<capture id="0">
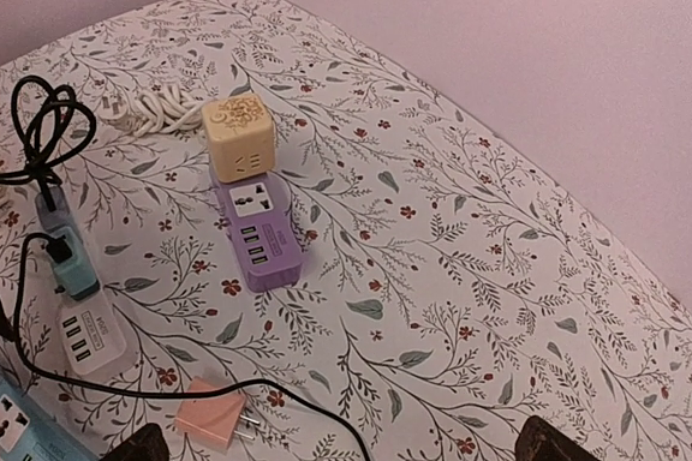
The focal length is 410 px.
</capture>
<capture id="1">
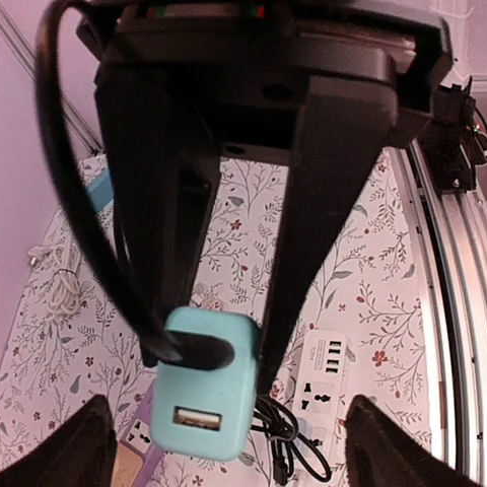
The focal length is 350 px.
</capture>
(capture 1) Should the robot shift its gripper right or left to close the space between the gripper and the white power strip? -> right
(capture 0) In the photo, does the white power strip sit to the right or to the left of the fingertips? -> left
